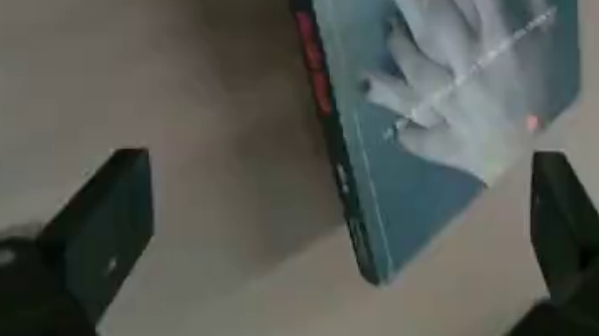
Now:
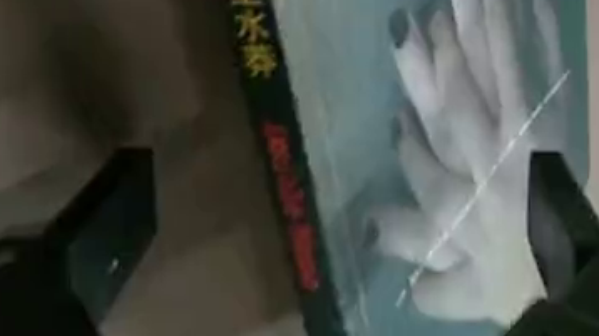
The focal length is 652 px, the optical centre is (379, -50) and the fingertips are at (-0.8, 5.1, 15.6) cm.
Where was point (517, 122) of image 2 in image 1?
[499, 40]
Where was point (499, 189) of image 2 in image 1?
[478, 86]
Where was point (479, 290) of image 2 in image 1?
[455, 147]
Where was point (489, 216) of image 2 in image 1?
[468, 101]
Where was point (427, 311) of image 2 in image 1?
[410, 148]
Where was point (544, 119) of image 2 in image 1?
[527, 41]
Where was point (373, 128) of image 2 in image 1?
[369, 23]
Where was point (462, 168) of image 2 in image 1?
[443, 61]
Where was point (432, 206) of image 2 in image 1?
[416, 80]
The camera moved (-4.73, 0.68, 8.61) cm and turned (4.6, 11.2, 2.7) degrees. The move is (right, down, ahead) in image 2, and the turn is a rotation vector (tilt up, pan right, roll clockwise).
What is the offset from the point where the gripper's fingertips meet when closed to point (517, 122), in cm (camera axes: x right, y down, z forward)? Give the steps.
In image 1: (499, 40)
Lens distortion: small
Without the rotation = (499, 40) rotated by (-4.6, -11.2, -2.7) degrees = (376, 89)
Parallax in x = 376 - 517 = -141 px
Pixels from centre = 376 - 379 = -3 px
Depth = (focal length * move right - pixels from centre * move ahead) / parallax = (652 * (-4.73) - (-3) * 8.61) / (-141) = (-3083.96 - (-25.83)) / (-141) = -3058.13 / (-141) = 21.7 cm
Right of the camera = (x - centre x) * depth / focal length = (517 - 379) * 21.7 / 652 = 4.6 cm
Down from the camera = (y - centre y) * depth / focal length = (122 - (-50)) * 21.7 / 652 = 5.7 cm
Offset = (right, down, depth) - fingertips = (4.6, 5.7, 21.7) - (-0.8, 5.1, 15.6) = (5.4, 0.6, 6.1) cm
Between the fingers? no
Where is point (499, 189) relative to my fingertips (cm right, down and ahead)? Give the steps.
In image 1: (478, 86)
Lens distortion: small
Without the rotation = (478, 86) rotated by (-4.6, -11.2, -2.7) degrees = (358, 138)
Parallax in x = 358 - 499 = -141 px
Pixels from centre = 358 - 379 = -21 px
Depth = (focal length * move right - pixels from centre * move ahead) / parallax = (652 * (-4.73) - (-21) * 8.61) / (-141) = (-3083.96 - (-180.81)) / (-141) = -2903.15 / (-141) = 20.6 cm
Right of the camera = (x - centre x) * depth / focal length = (499 - 379) * 20.6 / 652 = 3.8 cm
Down from the camera = (y - centre y) * depth / focal length = (189 - (-50)) * 20.6 / 652 = 7.6 cm
Offset = (right, down, depth) - fingertips = (3.8, 7.6, 20.6) - (-0.8, 5.1, 15.6) = (4.6, 2.5, 5.0) cm
Between the fingers? no
